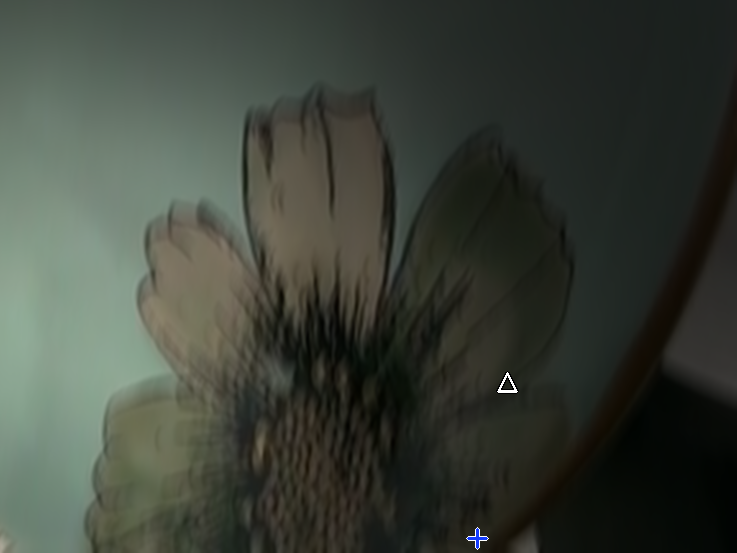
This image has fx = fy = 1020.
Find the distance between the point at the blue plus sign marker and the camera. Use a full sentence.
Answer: Relative to the camera, the point at the blue plus sign marker sits at a depth of 0.116 meters.
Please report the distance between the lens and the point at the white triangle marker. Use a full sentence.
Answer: The distance from the camera to the point at the white triangle marker is 0.117 meters.
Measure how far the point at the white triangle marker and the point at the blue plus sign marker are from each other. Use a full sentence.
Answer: The segment joining the point at the white triangle marker and the point at the blue plus sign marker has a length of 0.017 meters.
